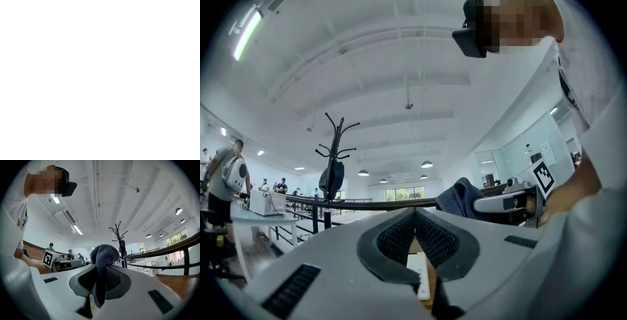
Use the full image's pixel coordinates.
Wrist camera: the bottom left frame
Input: depth of point (86,255)
(in metres)
Output: 5.27 meters
Input: Please compute the straight-line distance between point (81,238) and point (86,255). (in metres)
Output: 2.05 meters
Input: Give the depth of the dark blue cloth @ (102,255) relative to the camera. (in metres)
Output: 0.10 meters
